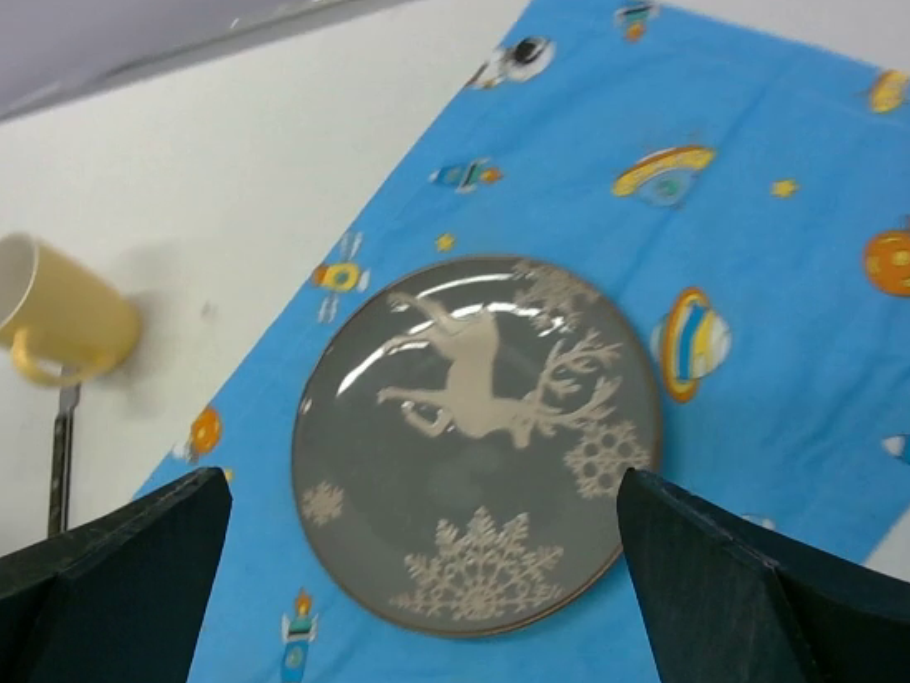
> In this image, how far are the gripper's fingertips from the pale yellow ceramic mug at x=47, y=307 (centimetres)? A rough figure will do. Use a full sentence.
The separation between the fingertips and the pale yellow ceramic mug at x=47, y=307 measures 39 centimetres.
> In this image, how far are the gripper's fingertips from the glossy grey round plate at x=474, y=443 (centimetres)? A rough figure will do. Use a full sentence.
The separation between the fingertips and the glossy grey round plate at x=474, y=443 measures 22 centimetres.
